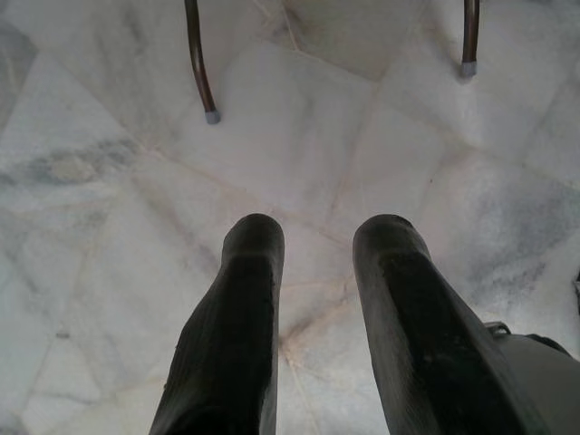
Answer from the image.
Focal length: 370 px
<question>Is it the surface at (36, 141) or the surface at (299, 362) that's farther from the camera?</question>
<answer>surface at (36, 141)</answer>
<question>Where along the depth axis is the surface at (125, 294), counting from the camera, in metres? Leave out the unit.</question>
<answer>0.743</answer>
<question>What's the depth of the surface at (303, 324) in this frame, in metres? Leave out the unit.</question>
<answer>0.677</answer>
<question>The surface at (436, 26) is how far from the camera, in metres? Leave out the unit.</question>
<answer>0.647</answer>
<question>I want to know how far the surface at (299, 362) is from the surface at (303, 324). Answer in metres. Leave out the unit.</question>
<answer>0.067</answer>
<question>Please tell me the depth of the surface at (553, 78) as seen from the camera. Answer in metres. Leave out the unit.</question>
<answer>0.612</answer>
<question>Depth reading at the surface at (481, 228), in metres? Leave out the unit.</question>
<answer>0.624</answer>
